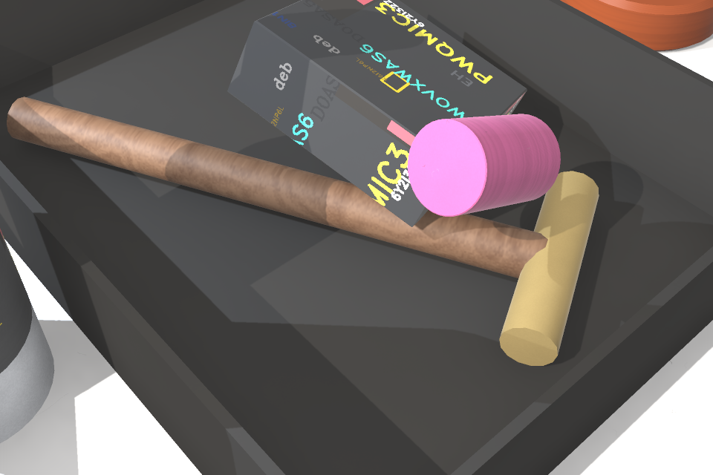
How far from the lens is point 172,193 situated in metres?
0.481

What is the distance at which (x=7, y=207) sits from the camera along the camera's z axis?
410 mm

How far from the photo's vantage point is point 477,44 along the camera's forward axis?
1.801 feet

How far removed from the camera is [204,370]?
0.402m

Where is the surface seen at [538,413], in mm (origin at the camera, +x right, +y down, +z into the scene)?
(64, 62, 306)

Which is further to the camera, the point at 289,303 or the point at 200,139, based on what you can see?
the point at 200,139

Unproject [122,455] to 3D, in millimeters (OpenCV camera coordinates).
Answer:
(-101, 94, 376)

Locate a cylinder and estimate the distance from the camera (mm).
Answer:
[482, 162], 350 mm

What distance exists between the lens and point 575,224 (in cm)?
43.4

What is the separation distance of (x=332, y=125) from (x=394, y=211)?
52 mm

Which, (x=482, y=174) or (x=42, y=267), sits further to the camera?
(x=42, y=267)

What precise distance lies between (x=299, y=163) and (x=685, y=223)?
215 mm

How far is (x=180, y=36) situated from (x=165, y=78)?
46 mm

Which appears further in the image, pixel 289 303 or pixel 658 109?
pixel 658 109

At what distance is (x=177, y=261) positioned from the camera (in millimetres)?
447

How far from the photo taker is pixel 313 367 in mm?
404

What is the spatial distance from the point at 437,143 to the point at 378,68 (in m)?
0.085

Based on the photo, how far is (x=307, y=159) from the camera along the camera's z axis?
50.1cm
